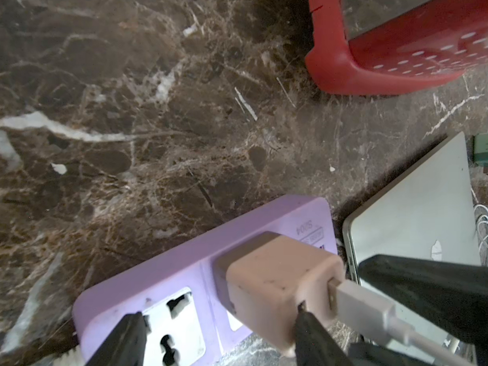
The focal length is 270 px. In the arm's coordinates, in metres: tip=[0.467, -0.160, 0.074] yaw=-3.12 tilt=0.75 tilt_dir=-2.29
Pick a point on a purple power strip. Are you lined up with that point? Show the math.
Purple power strip: at (169, 280)
Spot straight below the gripper: (181, 297)
Gap right in the picture ≈ -0.006 m
Gap up in the picture ≈ 0.008 m
Picture right, in the arm's axes = (cos(yaw), sin(yaw)) = (cos(-3.12), sin(-3.12)) = (-1.000, -0.022)
Picture up, in the arm's axes = (-sin(yaw), cos(yaw)) = (0.022, -1.000)
Move = gap right × picture right + gap up × picture up = -0.006 × (-1.000, -0.022) + 0.008 × (0.022, -1.000) = (0.006, -0.008) m
Goal = tip + move = (0.467, -0.160) + (0.006, -0.008) = (0.473, -0.168) m
Length of the move = √(0.006² + (-0.008)²) = 0.010 m
Lined up (within 0.02 m)? 0.010 < 0.02, so yes
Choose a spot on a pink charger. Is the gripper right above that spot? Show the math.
Pink charger: at (275, 288)
Spot straight below the gripper: (181, 297)
Gap right in the picture ≈ 0.020 m
Gap up in the picture ≈ 0.012 m
Picture right, in the arm's axes = (cos(yaw), sin(yaw)) = (cos(-3.12), sin(-3.12)) = (-1.000, -0.022)
Picture up, in the arm's axes = (-sin(yaw), cos(yaw)) = (0.022, -1.000)
Move = gap right × picture right + gap up × picture up = 0.020 × (-1.000, -0.022) + 0.012 × (0.022, -1.000) = (-0.020, -0.012) m
Goal = tip + move = (0.467, -0.160) + (-0.020, -0.012) = (0.447, -0.172) m
Length of the move = √((-0.020)² + (-0.012)²) = 0.023 m
Lined up (within 0.02 m)? 0.023 ≥ 0.02, so no
